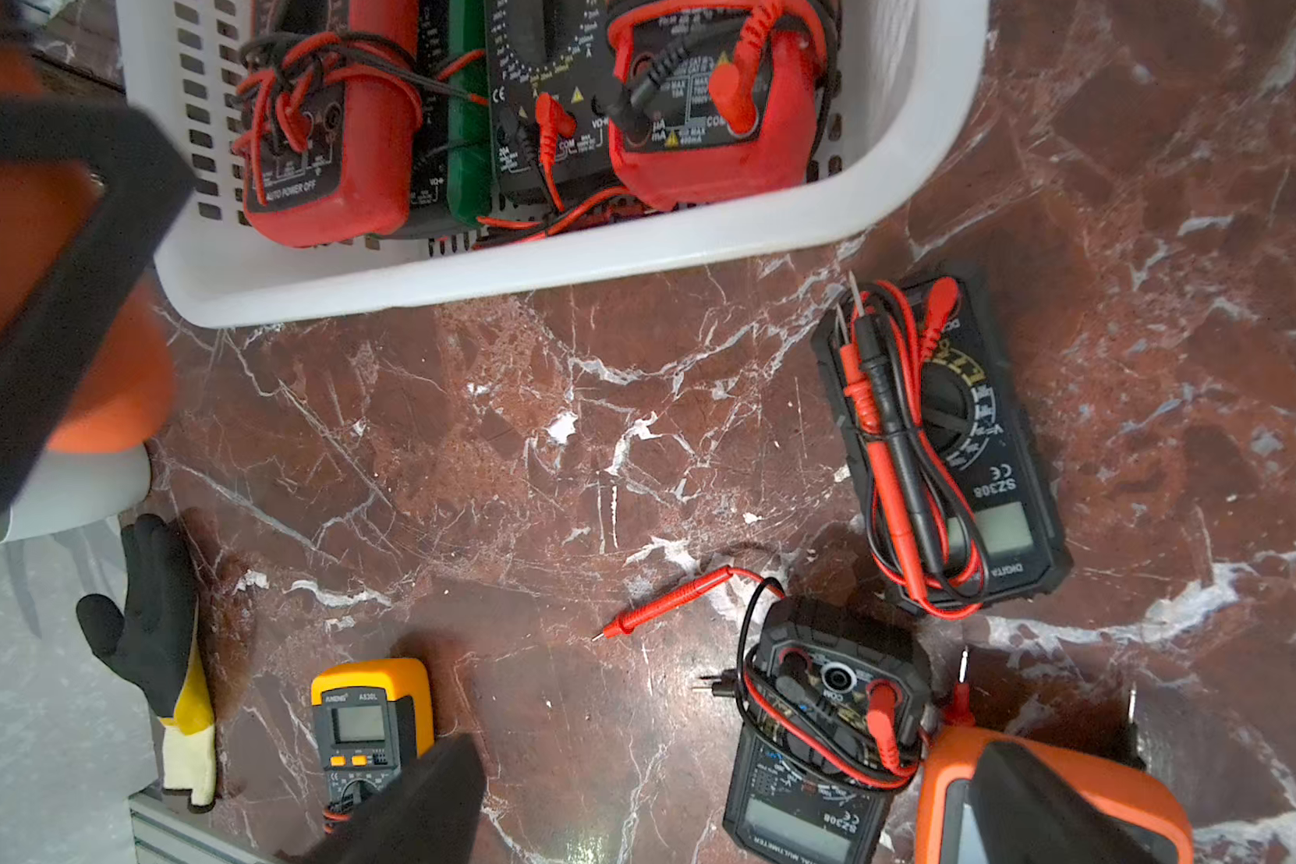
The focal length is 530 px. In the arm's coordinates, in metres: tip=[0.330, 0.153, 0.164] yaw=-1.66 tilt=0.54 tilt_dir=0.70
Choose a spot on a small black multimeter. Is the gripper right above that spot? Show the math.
Small black multimeter: pixel (805, 818)
Spot straight below the gripper: (861, 549)
Error right in the image ≈ -0.016 m
Error up in the image ≈ -0.103 m
Image right, in the arm's axes = (cos(yaw), sin(yaw)) = (cos(-1.66), sin(-1.66)) = (-0.089, -0.996)
Image up, in the arm's axes = (-sin(yaw), cos(yaw)) = (0.996, -0.089)
Move = error right × image right + error up × image up = -0.016 × (-0.089, -0.996) + (-0.103) × (0.996, -0.089) = (-0.101, 0.025) m
New position = tip + move = (0.330, 0.153) + (-0.101, 0.025) = (0.229, 0.178) m
Length of the move = √((-0.101)² + 0.025²) = 0.104 m
Lined up (within 0.02 m)? 0.104 ≥ 0.02, so no
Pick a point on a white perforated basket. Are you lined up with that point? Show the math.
White perforated basket: pixel (914, 38)
Spot straight below the gripper: (861, 549)
Error right in the image ≈ 0.024 m
Error up in the image ≈ 0.140 m
Image right, in the arm's axes = (cos(yaw), sin(yaw)) = (cos(-1.66), sin(-1.66)) = (-0.089, -0.996)
Image up, in the arm's axes = (-sin(yaw), cos(yaw)) = (0.996, -0.089)
Move = error right × image right + error up × image up = 0.024 × (-0.089, -0.996) + 0.140 × (0.996, -0.089) = (0.137, -0.036) m
New position = tip + move = (0.330, 0.153) + (0.137, -0.036) = (0.467, 0.117) m
Length of the move = √(0.137² + (-0.036)²) = 0.142 m
Lined up (within 0.02 m)? 0.142 ≥ 0.02, so no
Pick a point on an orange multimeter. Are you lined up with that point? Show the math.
Orange multimeter: pixel (373, 707)
Spot straight below the gripper: (861, 549)
Error right in the image ≈ -0.295 m
Error up in the image ≈ -0.118 m
Image right, in the arm's axes = (cos(yaw), sin(yaw)) = (cos(-1.66), sin(-1.66)) = (-0.089, -0.996)
Image up, in the arm's axes = (-sin(yaw), cos(yaw)) = (0.996, -0.089)
Move = error right × image right + error up × image up = -0.295 × (-0.089, -0.996) + (-0.118) × (0.996, -0.089) = (-0.091, 0.304) m
New position = tip + move = (0.330, 0.153) + (-0.091, 0.304) = (0.239, 0.457) m
Length of the move = √((-0.091)² + 0.304²) = 0.317 m
Lined up (within 0.02 m)? 0.317 ≥ 0.02, so no
